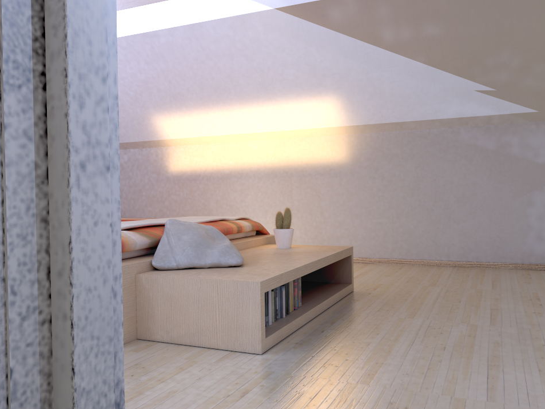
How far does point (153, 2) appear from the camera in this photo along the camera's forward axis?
4.44 m

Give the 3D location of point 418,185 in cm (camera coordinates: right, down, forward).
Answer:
(133, -17, 464)

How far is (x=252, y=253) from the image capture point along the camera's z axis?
316 centimetres

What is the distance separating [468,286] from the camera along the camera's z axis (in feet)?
11.8

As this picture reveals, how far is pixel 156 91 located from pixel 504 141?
3.33 m

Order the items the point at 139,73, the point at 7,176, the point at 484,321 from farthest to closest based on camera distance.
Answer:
the point at 139,73 → the point at 484,321 → the point at 7,176

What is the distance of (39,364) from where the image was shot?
599 mm

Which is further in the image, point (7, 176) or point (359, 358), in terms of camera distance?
point (359, 358)

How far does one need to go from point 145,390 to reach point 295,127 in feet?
11.9

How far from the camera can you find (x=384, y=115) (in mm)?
4629

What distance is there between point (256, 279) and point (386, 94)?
112 inches

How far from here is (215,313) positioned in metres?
2.20

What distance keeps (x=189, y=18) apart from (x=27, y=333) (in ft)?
14.2

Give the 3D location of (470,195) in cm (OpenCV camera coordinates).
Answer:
(173, -8, 447)

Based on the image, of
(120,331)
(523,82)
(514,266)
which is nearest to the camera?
(120,331)

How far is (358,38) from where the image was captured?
4.16 meters

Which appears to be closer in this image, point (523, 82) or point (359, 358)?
point (359, 358)

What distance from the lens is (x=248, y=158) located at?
533cm

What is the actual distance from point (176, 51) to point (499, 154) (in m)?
3.05

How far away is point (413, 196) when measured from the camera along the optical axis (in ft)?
15.3

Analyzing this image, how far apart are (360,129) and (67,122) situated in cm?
440

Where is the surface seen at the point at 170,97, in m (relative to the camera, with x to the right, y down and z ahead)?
(-1.05, -1.10, 5.20)

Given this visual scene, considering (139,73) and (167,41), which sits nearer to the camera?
(167,41)
